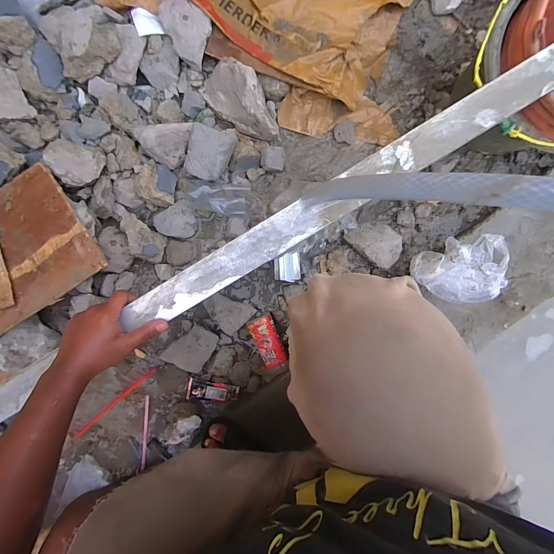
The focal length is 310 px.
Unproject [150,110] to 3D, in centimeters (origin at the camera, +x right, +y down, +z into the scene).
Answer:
(-27.8, -36.6, 67.6)

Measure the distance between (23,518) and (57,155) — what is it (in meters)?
0.59

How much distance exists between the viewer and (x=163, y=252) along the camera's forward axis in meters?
0.67

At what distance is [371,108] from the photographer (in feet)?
2.18

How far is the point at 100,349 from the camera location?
40.9cm

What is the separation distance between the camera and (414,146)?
1.340ft

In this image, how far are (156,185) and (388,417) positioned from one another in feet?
1.98

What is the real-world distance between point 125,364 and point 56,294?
0.681ft

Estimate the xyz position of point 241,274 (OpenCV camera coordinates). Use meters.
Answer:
(-0.049, -0.004, 0.431)

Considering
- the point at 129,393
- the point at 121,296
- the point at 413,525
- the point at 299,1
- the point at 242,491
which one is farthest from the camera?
the point at 129,393

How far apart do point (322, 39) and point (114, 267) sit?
0.63 m

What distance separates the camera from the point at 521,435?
0.71m

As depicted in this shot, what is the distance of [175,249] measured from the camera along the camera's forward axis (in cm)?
67.4

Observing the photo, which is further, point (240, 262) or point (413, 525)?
point (240, 262)

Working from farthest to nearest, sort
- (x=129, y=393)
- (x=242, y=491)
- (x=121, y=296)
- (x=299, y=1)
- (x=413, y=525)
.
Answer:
(x=129, y=393)
(x=299, y=1)
(x=121, y=296)
(x=242, y=491)
(x=413, y=525)

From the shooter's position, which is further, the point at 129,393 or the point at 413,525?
the point at 129,393

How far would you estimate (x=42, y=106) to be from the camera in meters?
0.64

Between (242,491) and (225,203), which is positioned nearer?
(242,491)

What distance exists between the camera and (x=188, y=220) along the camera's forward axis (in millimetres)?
662

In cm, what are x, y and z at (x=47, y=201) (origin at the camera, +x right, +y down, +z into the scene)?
(-43.5, -14.2, 58.2)

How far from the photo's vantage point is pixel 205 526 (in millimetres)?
316

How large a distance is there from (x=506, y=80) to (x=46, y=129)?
2.646ft

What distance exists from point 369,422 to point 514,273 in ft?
1.87
